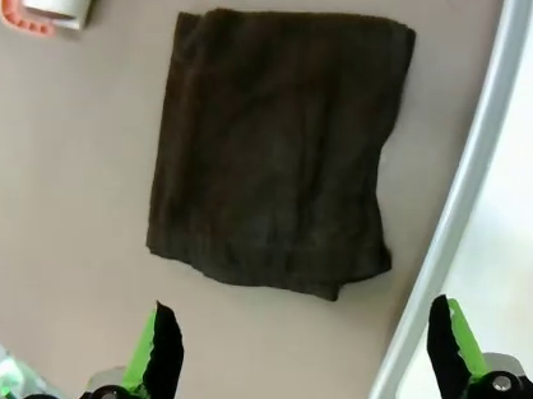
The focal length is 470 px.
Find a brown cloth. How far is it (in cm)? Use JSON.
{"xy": [281, 102], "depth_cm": 26.6}
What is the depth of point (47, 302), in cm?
36.7
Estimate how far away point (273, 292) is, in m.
0.292
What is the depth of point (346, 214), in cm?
25.8
